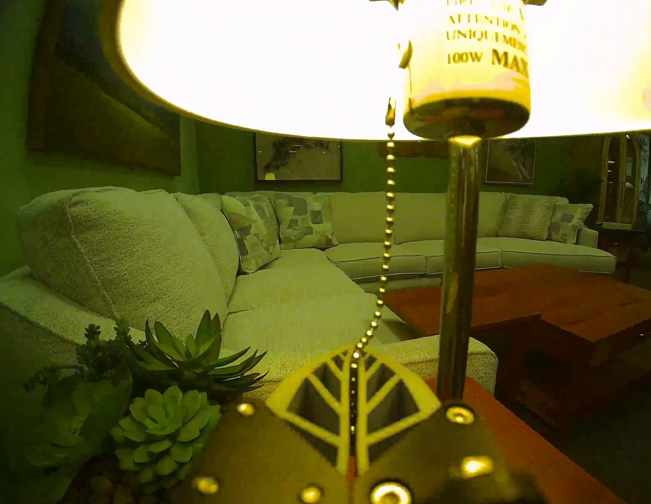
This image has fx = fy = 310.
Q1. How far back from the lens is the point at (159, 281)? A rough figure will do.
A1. 56 centimetres

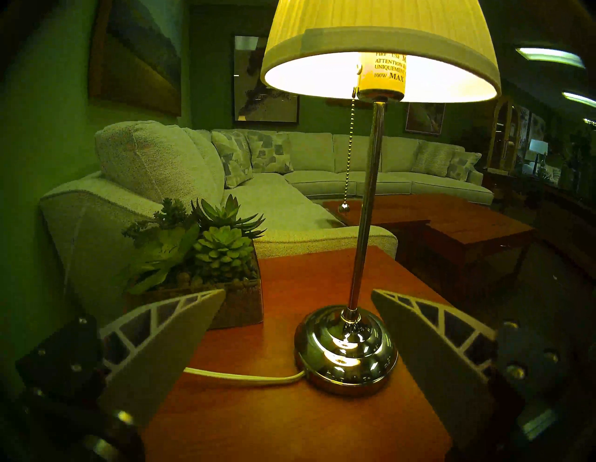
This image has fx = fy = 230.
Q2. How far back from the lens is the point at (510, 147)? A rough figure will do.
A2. 340 centimetres

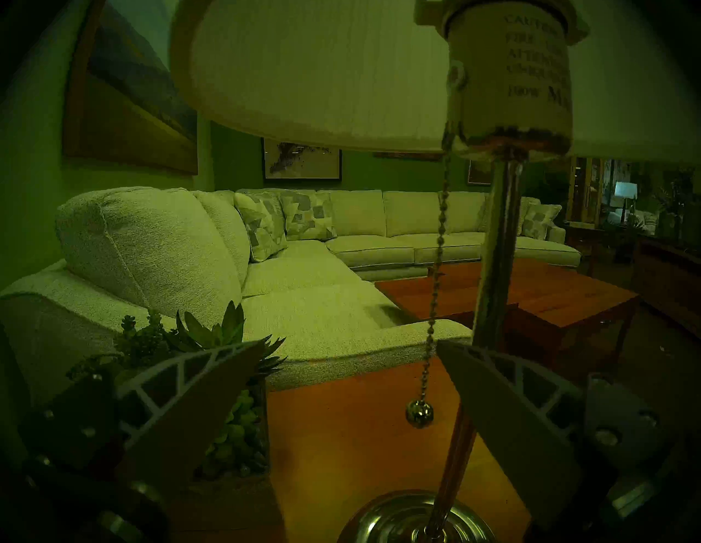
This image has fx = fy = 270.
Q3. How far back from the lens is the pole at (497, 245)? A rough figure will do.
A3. 10 centimetres

